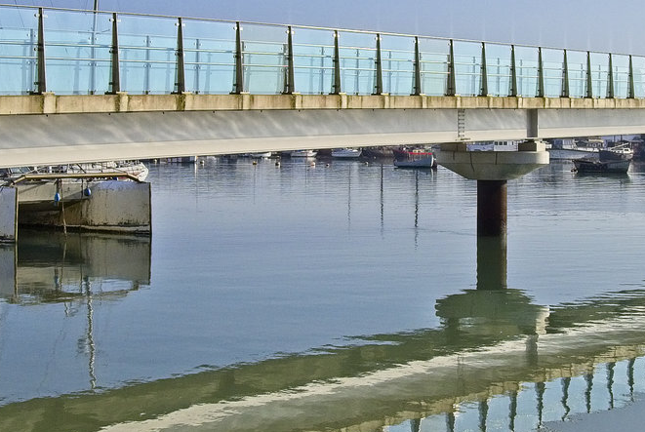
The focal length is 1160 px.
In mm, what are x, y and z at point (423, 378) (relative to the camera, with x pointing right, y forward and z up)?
(1748, 19922, -2800)

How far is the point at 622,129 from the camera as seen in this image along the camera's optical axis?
4092cm

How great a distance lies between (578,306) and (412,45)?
8.24m

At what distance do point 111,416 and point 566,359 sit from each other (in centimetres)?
849

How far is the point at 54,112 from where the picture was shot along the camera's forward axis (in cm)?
2178

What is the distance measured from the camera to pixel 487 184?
41.3 meters

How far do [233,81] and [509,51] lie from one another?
498 inches

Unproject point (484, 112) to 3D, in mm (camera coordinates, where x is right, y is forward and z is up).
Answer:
(4940, 35226, 3150)

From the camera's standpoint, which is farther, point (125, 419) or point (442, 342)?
point (442, 342)

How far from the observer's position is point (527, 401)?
18040 millimetres

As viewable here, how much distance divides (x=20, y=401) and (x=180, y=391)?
2550 mm

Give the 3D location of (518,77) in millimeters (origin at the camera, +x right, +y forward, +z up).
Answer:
(6088, 35810, 4299)

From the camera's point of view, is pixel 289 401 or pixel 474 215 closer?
pixel 289 401

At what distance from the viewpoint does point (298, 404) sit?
18073 millimetres

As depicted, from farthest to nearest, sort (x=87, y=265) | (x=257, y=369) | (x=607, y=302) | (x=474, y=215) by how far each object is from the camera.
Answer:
(x=474, y=215) → (x=87, y=265) → (x=607, y=302) → (x=257, y=369)

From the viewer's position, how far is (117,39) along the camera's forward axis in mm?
23008

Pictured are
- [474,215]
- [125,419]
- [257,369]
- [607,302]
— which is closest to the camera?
[125,419]

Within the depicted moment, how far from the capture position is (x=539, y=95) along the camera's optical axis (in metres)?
36.7

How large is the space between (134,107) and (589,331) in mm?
10523

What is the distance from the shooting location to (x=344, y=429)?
16.5 m

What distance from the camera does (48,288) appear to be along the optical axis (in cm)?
3336

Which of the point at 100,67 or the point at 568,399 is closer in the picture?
the point at 568,399

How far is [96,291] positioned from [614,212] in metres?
38.2
